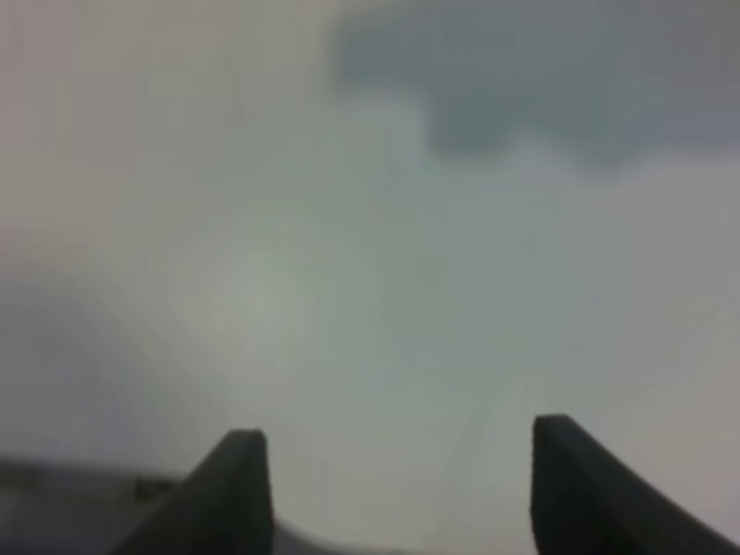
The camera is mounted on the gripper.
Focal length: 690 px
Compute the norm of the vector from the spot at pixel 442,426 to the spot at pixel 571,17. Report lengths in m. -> Close to 0.160 m.
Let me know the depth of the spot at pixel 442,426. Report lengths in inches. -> Roughly 11.2 in from the viewpoint.
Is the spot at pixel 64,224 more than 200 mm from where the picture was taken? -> yes
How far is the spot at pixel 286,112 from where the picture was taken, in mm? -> It's about 251 mm away.
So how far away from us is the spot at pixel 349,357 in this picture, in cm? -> Estimated at 27.8 cm.
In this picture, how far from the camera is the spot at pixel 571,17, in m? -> Close to 0.240 m.
